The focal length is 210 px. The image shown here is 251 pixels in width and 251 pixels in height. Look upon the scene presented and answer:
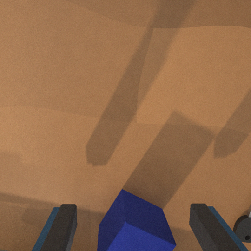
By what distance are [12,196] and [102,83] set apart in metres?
0.09

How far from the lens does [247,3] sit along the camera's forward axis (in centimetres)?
11.6

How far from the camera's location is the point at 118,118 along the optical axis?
127 mm

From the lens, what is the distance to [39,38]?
112mm

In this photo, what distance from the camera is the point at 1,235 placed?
0.14 meters

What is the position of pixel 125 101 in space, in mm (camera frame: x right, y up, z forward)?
(0, 14, 124)

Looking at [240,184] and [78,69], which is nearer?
[78,69]

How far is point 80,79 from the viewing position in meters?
0.12

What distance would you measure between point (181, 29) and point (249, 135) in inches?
3.10

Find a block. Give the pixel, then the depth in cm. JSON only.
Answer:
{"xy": [134, 226], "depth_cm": 10.9}

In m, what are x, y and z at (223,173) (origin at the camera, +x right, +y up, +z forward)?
(0.065, -0.032, 0.141)

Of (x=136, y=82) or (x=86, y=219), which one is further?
(x=86, y=219)

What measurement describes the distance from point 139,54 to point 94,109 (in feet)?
0.14

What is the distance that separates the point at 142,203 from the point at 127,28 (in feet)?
0.35

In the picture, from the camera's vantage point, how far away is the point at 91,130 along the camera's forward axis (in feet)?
0.42

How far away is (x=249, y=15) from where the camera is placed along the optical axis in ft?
0.39

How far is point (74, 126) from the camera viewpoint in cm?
12.6
